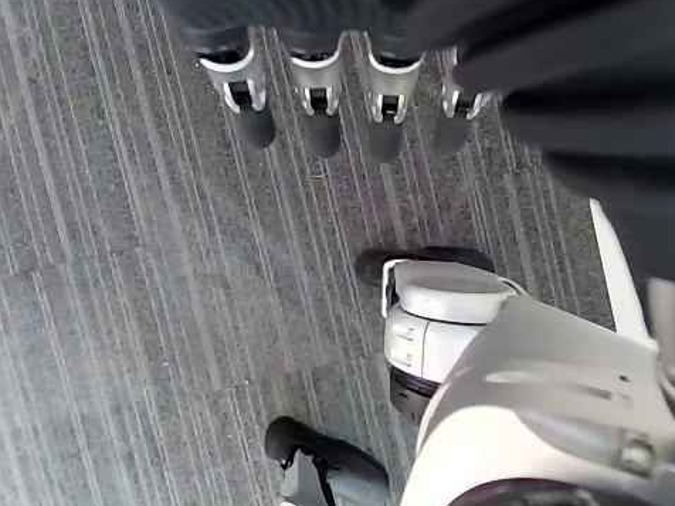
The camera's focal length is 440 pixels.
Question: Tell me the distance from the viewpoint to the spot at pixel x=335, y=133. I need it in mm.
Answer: about 187 millimetres

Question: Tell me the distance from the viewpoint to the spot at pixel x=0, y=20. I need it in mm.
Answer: about 622 millimetres

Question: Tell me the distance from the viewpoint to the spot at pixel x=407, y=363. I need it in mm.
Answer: about 277 millimetres

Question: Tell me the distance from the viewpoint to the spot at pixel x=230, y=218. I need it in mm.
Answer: about 617 millimetres

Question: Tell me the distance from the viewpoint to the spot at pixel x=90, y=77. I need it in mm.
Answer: about 618 millimetres

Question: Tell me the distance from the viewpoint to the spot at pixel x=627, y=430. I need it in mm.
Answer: about 85 millimetres

